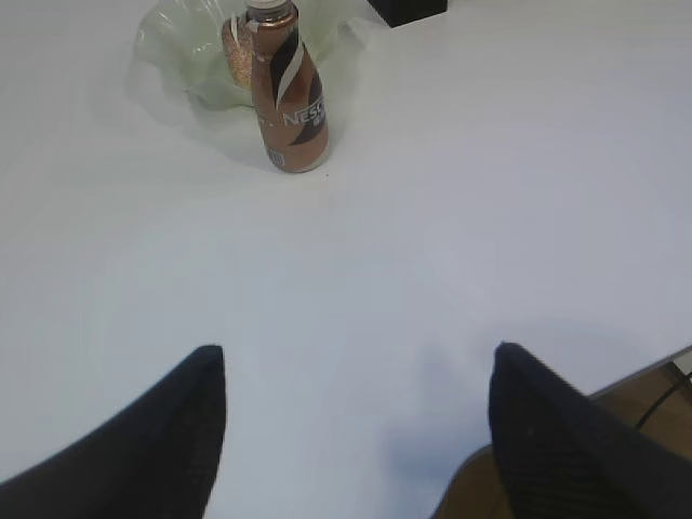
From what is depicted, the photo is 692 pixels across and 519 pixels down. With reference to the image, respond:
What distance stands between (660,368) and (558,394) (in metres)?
0.292

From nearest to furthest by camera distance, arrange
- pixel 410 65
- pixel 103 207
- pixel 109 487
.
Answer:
pixel 109 487 → pixel 103 207 → pixel 410 65

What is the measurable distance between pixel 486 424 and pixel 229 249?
9.03 inches

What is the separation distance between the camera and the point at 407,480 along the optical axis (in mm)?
308

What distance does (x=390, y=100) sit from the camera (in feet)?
1.718

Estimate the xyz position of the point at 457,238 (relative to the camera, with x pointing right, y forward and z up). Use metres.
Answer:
(0.086, 0.411, 0.003)

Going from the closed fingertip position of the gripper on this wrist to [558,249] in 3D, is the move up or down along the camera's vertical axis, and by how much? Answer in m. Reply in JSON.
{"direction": "up", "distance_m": 0.027}

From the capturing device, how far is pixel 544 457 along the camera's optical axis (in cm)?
9.2

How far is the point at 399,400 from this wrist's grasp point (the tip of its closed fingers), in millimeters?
229

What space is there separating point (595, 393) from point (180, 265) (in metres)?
0.306

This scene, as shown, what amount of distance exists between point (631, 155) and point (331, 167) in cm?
25.3

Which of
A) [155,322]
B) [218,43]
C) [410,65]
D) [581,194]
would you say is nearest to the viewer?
[155,322]

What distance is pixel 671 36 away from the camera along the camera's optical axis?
54.6cm

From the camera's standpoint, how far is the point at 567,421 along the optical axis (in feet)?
0.281

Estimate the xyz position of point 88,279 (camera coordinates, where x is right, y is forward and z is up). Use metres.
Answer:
(-0.202, 0.417, -0.029)

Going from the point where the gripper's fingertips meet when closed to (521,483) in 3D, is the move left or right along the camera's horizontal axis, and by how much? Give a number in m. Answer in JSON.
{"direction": "right", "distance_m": 0.031}

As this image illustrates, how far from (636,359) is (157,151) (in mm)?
428

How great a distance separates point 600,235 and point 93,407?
0.377 m

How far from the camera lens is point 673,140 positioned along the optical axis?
45.6cm

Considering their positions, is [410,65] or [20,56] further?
[20,56]

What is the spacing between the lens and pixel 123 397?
355mm

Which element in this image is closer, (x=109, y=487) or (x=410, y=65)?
(x=109, y=487)

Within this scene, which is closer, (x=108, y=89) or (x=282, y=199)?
(x=282, y=199)

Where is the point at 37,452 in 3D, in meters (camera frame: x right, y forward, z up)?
(-0.195, 0.337, -0.132)

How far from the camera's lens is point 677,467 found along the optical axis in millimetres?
73

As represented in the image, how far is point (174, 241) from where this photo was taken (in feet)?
1.423

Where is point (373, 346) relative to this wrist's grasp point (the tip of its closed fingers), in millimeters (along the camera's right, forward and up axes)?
(16, 240, -39)
